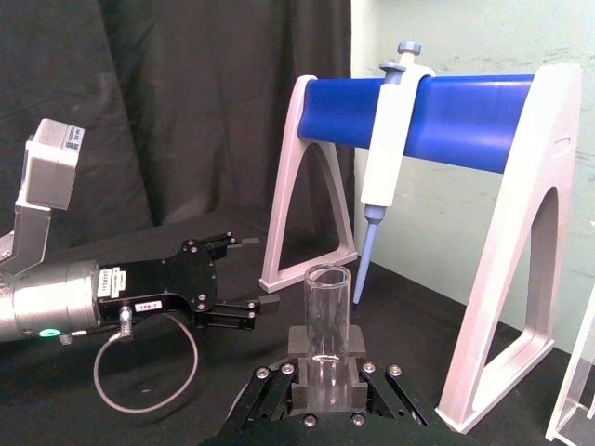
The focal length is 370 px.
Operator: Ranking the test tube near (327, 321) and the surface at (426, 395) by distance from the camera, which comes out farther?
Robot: surface at (426, 395)
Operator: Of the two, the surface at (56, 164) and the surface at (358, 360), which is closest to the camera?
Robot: surface at (358, 360)
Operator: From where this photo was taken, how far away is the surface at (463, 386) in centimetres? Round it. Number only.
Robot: 29
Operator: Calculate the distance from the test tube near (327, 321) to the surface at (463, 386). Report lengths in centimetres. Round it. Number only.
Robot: 21
